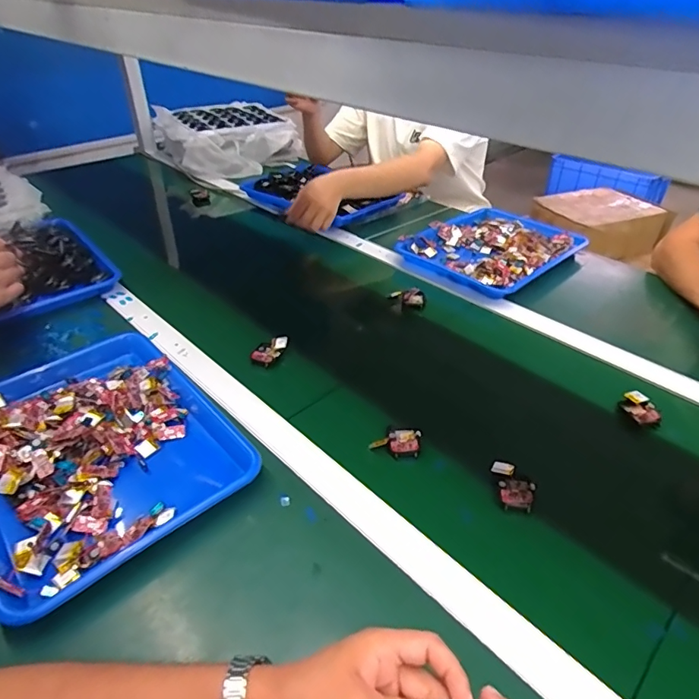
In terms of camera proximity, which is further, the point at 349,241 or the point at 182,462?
the point at 349,241

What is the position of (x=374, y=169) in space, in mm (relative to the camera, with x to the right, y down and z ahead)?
(48, -341, 930)

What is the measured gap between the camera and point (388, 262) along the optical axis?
3.053 feet

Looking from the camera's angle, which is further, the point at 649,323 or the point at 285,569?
the point at 649,323

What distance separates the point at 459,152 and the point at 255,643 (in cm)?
101.1

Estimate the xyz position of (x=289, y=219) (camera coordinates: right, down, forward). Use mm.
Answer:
(-112, -242, 914)

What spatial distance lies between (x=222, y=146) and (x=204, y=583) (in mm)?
1084

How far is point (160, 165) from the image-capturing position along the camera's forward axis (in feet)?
4.293

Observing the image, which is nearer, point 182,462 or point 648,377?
point 182,462

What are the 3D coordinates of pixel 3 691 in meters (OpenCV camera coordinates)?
(-0.218, 0.216, 0.311)

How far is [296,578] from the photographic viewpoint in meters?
0.436

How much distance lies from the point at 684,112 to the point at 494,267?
0.635 m

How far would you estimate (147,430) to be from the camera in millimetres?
555

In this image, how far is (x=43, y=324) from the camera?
726 mm

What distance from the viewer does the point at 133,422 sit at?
55.8 cm

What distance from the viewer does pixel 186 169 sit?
48.44 inches

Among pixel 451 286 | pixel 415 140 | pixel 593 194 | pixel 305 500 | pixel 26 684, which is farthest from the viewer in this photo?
pixel 593 194

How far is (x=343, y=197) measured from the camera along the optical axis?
928 mm

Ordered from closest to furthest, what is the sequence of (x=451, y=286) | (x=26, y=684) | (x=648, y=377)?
(x=26, y=684)
(x=648, y=377)
(x=451, y=286)

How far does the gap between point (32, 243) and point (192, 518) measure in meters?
0.644

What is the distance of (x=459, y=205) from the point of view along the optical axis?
119.7 cm

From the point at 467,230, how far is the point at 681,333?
0.403 m

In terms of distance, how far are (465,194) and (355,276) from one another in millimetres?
347
